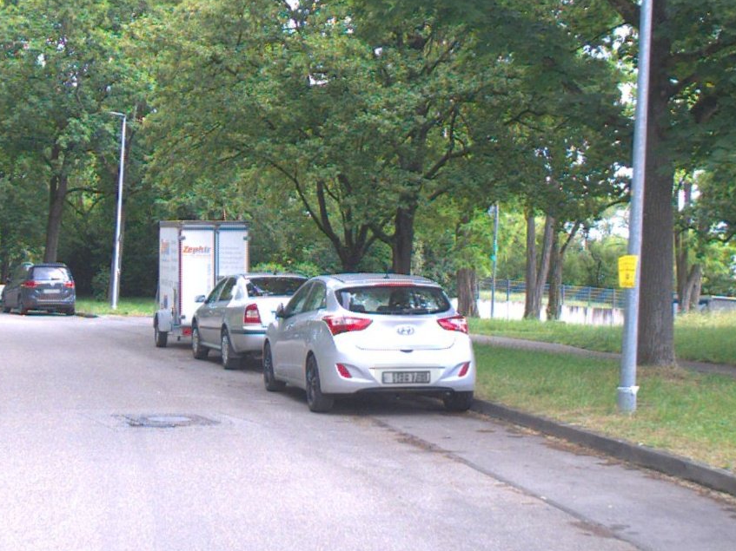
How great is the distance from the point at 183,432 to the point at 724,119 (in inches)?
271

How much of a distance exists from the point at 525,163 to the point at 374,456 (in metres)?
18.9

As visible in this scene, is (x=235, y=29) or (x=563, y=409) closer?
(x=563, y=409)

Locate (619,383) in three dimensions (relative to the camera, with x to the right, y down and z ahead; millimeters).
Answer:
(2812, 1158, 16133)

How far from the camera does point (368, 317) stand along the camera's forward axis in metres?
15.0

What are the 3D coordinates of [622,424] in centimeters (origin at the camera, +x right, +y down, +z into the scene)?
(227, 128, 1293)

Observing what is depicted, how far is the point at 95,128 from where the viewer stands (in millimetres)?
44927

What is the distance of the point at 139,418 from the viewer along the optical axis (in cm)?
1430

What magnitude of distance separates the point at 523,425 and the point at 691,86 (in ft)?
17.9

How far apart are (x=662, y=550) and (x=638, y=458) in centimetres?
357

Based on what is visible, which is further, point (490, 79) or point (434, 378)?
point (490, 79)

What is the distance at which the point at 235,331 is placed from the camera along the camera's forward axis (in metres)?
21.5

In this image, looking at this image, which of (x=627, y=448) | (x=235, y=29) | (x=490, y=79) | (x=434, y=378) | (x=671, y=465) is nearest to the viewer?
(x=671, y=465)

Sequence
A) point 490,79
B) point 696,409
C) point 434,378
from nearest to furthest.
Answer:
1. point 696,409
2. point 434,378
3. point 490,79

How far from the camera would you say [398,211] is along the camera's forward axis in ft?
95.2

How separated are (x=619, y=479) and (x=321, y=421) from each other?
4.34m

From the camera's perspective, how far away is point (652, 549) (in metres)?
8.14

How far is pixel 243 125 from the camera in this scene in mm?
28672

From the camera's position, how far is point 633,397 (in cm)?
1376

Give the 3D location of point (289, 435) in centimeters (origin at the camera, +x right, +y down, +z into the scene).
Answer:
(-74, 145, 1337)

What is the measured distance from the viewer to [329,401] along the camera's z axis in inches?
602

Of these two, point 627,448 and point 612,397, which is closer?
point 627,448

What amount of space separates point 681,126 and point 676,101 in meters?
0.32
